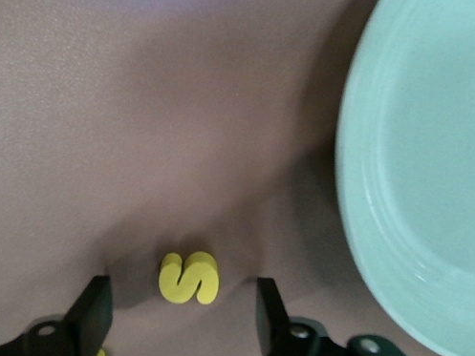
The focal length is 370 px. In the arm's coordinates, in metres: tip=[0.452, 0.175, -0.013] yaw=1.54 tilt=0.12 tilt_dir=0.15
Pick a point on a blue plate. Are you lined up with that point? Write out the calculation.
Blue plate: pixel (425, 159)
Going straight down, the gripper lands at: (186, 295)
Gap right in the picture ≈ 0.094 m
Gap up in the picture ≈ 0.063 m
Picture right, in the arm's axes = (cos(yaw), sin(yaw)) = (cos(1.54), sin(1.54)) = (0.031, 1.000)
Picture up, in the arm's axes = (-sin(yaw), cos(yaw)) = (-1.000, 0.031)
Move = gap right × picture right + gap up × picture up = 0.094 × (0.031, 1.000) + 0.063 × (-1.000, 0.031) = (-0.060, 0.096) m
Goal = tip + move = (0.452, 0.175) + (-0.060, 0.096) = (0.392, 0.271) m
Distance to move = √((-0.060)² + 0.096²) = 0.113 m
Lined up (within 0.02 m)? 0.113 ≥ 0.02, so no
